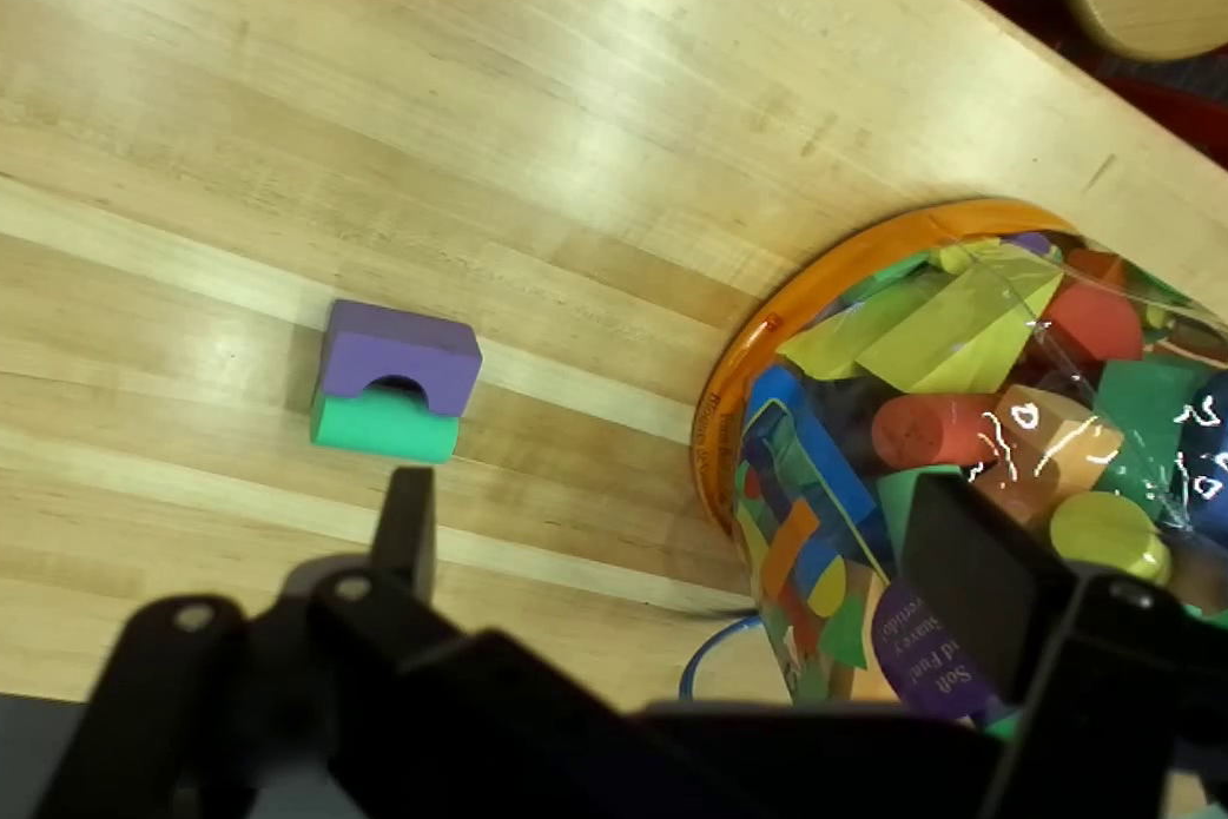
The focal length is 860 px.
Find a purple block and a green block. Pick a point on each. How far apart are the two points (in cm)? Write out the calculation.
Purple block: at (402, 350), depth ≈ 42.8 cm
Green block: at (384, 429), depth ≈ 45.0 cm
Offset in the image plane ≈ 4.1 cm
Depth offset = 45.0 - 42.8 = 2.2 cm
Total distance = sqrt(offset in the image plane^2 + depth offset^2) = sqrt(4.1^2 + 2.2^2) = 4.7 cm
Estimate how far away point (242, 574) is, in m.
0.52
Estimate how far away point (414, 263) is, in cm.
44.1
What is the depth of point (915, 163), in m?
0.48
